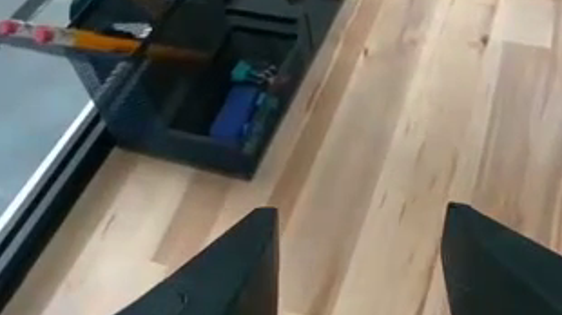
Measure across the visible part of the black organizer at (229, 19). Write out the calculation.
Actual span ~ 15.5 cm
Opposite edges: (85, 87), (310, 62)
Span in the image = sqrt((310 - 85)**2 + (87 - 62)**2) = 226 px
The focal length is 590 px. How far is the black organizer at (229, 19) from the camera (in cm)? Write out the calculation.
Depth = focal length * actual span / span in the image = 590 * 15.5 / 226 = 40.5 cm
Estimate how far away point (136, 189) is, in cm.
38.5
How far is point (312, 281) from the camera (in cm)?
33.0
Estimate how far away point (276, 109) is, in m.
0.402
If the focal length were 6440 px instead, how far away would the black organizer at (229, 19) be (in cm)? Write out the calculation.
Depth = focal length * actual span / span in the image = 6440 * 15.5 / 226 = 441.7 cm
